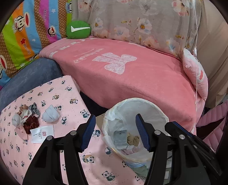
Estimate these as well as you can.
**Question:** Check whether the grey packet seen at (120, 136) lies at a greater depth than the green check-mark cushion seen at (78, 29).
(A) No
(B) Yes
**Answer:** (A) No

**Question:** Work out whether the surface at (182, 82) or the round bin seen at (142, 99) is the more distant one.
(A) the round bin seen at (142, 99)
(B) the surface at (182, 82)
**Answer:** (B) the surface at (182, 82)

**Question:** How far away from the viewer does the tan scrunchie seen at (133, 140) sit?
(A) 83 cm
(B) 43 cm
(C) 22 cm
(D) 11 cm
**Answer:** (B) 43 cm

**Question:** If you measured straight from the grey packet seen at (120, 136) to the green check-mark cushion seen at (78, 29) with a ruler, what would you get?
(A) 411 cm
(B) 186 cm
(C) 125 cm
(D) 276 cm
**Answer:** (C) 125 cm

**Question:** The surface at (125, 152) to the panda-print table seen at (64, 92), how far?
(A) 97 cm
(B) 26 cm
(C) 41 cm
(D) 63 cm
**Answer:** (C) 41 cm

